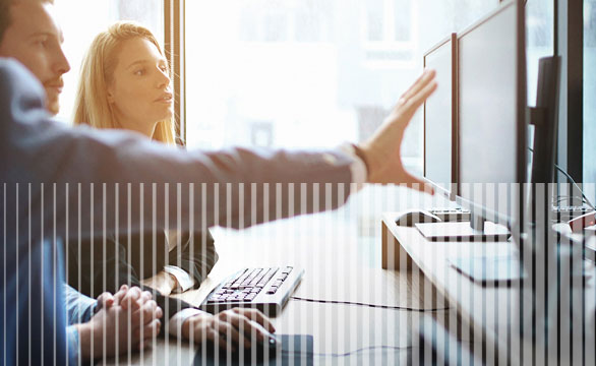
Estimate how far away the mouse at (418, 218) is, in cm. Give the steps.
Edges: (395, 222), (436, 216)
Physical size: about 11.2 cm
Size in the image = sqrt((436 - 395)^2 + (222 - 216)^2) = 41 px
Focal length: about 520 px
Distance from the camera = focal length * physical size / size in the image = 520 * 11.2 / 41 = 142.0 cm
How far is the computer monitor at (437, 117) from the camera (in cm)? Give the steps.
Edges: (440, 41), (439, 182)
Physical size: about 32.7 cm
Size in the image = sqrt((440 - 439)^2 + (182 - 41)^2) = 141 px
Distance from the camera = focal length * physical size / size in the image = 520 * 32.7 / 141 = 120.6 cm
